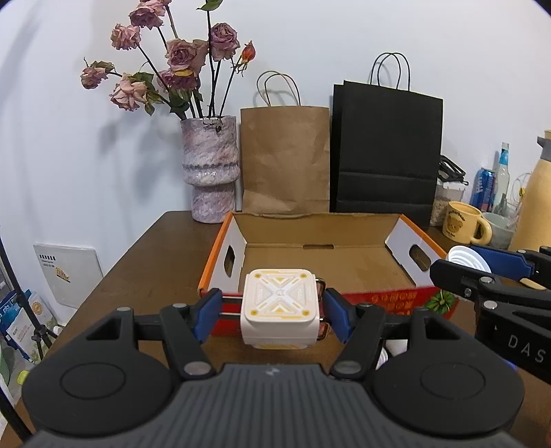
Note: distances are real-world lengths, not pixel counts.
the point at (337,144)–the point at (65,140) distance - 33.2 in
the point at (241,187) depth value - 26.2 in
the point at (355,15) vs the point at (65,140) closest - The point at (355,15)
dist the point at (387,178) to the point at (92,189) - 33.8 in
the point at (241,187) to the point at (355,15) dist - 22.4 in
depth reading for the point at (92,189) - 26.7 in
